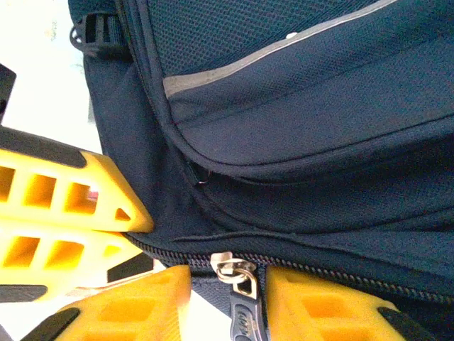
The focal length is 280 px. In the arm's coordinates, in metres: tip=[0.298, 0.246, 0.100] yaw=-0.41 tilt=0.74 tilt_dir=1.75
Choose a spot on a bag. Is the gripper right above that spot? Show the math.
Bag: pixel (278, 131)
Going straight down, the gripper lands at: (229, 279)
Offset right in the image ~ 0.016 m
Offset up in the image ~ 0.052 m
Image right, in the arm's axes = (cos(yaw), sin(yaw)) = (cos(-0.41), sin(-0.41)) = (0.917, -0.399)
Image up, in the arm's axes = (-sin(yaw), cos(yaw)) = (0.399, 0.917)
Move = offset right * image right + offset up * image up = 0.016 * (0.917, -0.399) + 0.052 * (0.399, 0.917) = (0.035, 0.041) m
New position = tip + move = (0.298, 0.246) + (0.035, 0.041) = (0.333, 0.287) m
Length of the move = sqrt(0.035**2 + 0.041**2) = 0.054 m
Lined up (within 0.02 m)? 0.054 >= 0.02, so no
